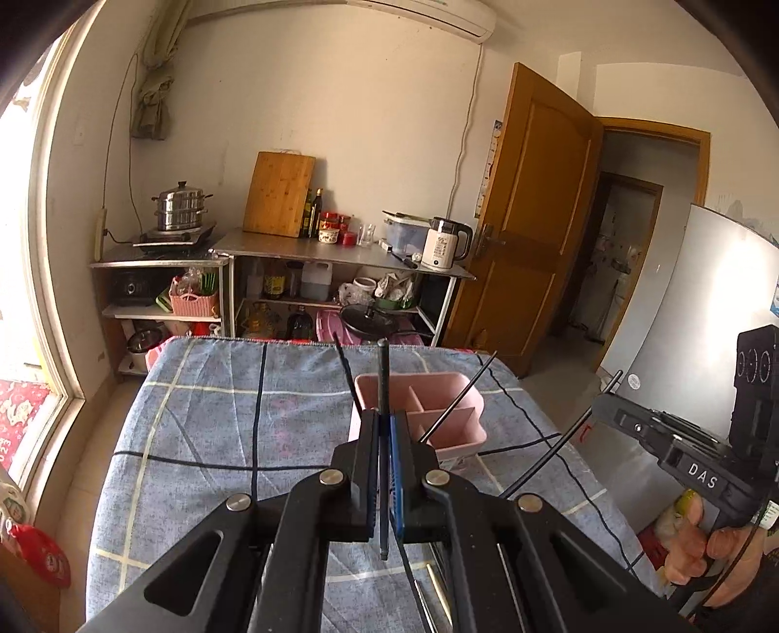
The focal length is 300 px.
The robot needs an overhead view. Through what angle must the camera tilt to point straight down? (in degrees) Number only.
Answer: 65
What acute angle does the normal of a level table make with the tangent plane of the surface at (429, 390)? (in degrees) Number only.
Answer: 14
